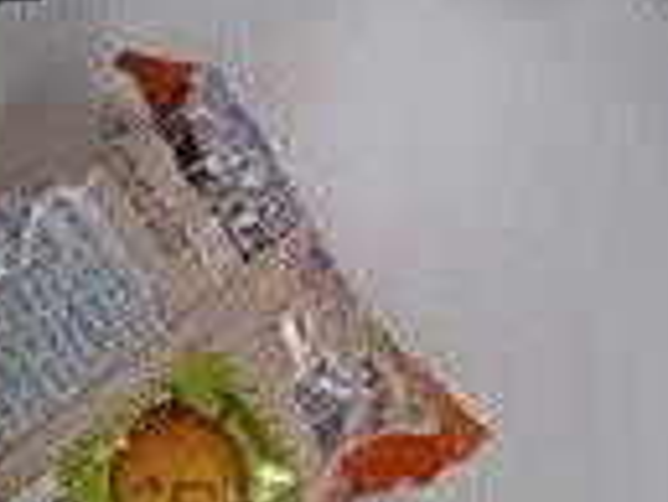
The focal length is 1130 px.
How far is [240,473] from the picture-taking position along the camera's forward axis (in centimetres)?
30.7

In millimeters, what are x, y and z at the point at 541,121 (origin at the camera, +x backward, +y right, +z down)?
(-481, 90, -56)

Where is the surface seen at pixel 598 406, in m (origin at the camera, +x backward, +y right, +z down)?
(-0.490, 0.118, 0.069)

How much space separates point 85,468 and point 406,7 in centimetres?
23.2

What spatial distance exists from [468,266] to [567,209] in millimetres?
67

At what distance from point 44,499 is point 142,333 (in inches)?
1.88

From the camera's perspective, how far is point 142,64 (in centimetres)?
33.4

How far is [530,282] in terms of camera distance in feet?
1.54

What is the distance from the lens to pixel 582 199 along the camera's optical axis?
1.625 feet

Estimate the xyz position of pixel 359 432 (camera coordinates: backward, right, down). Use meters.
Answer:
(-0.338, 0.008, 0.055)

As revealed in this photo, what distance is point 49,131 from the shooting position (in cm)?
34.6

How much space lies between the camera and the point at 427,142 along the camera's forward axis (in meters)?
0.44

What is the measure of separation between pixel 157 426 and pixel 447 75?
213 mm

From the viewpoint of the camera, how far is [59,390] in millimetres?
283

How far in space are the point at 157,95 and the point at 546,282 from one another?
8.35 inches

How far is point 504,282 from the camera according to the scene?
460 millimetres

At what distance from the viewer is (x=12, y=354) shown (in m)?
0.28
